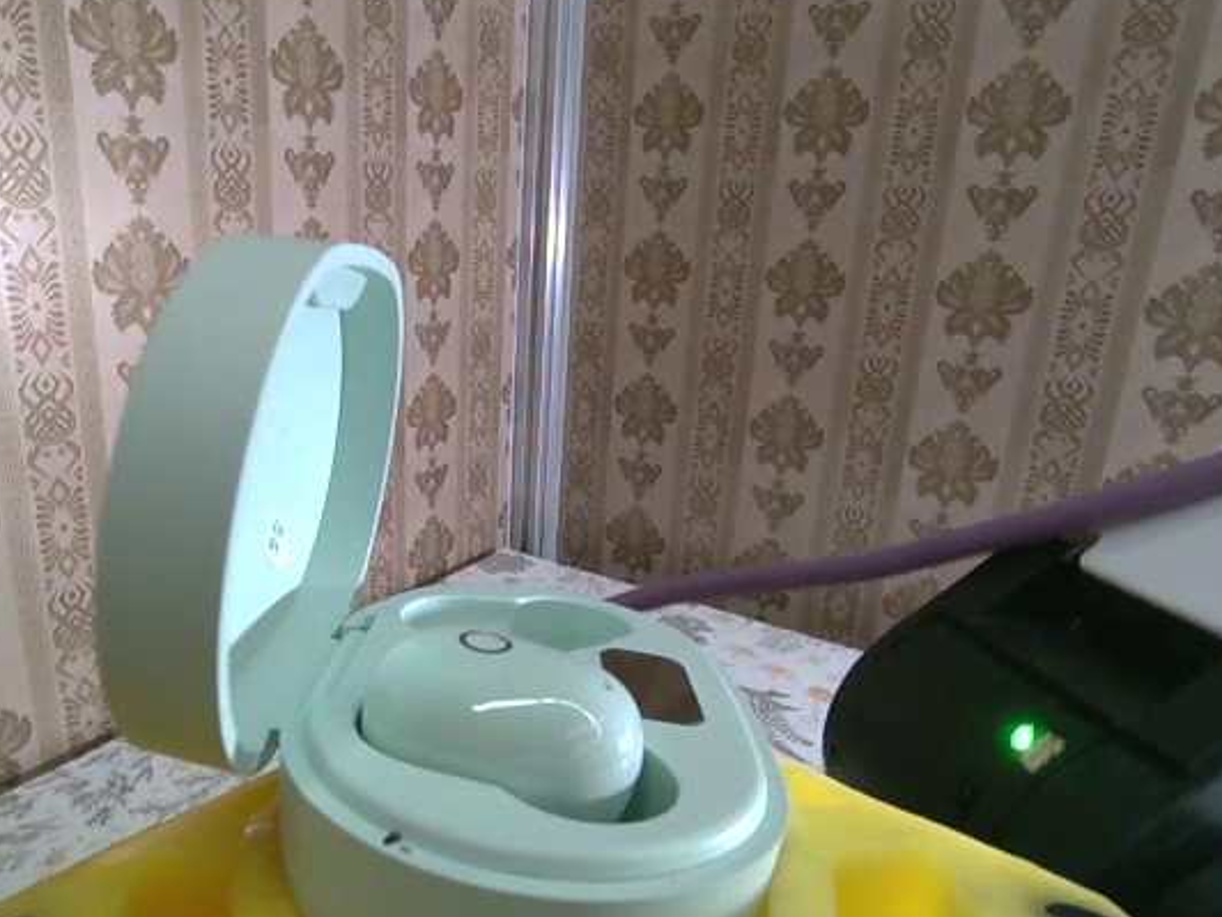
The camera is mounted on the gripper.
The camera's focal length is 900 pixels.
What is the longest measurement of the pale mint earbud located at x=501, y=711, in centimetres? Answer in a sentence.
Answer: End to end, the pale mint earbud located at x=501, y=711 spans about 2.1cm.
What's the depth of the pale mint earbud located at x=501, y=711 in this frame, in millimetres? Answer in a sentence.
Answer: The estimated depth of the pale mint earbud located at x=501, y=711 from the camera is 65mm.
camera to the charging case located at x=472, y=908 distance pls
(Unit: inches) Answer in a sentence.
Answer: Along the camera's viewing axis, the charging case located at x=472, y=908 is 2.1in out.
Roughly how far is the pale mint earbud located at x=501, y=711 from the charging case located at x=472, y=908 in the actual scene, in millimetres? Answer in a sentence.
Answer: In the real scene, the pale mint earbud located at x=501, y=711 and the charging case located at x=472, y=908 are separated by 15mm, point to point.
